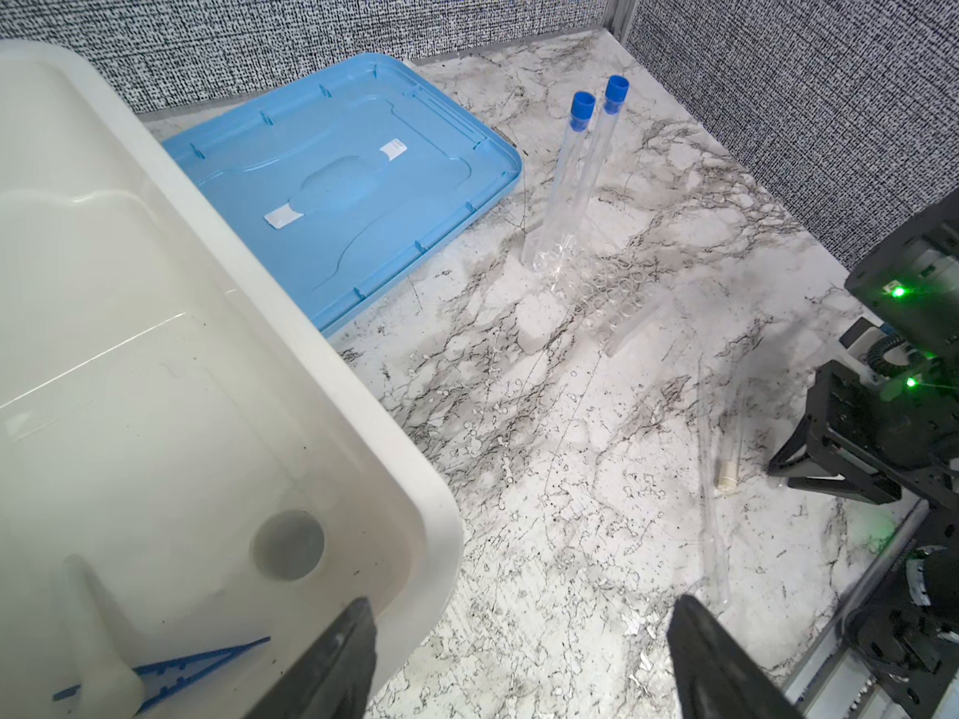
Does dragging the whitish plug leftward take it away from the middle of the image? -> no
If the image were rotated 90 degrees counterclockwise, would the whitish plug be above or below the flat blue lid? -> above
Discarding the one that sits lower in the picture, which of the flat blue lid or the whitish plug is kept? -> the flat blue lid
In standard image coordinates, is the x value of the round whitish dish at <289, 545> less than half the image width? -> yes
